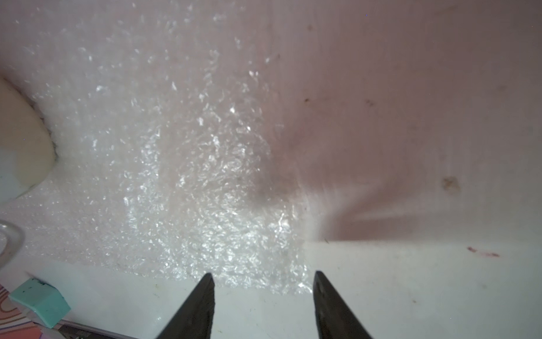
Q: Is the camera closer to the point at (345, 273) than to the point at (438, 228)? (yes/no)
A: No
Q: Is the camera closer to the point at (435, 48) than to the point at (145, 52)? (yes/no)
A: Yes
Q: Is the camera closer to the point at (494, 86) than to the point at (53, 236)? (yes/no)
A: Yes
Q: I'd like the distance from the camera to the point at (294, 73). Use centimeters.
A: Around 8.2cm
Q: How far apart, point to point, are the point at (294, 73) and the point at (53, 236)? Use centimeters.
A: Around 31.7cm
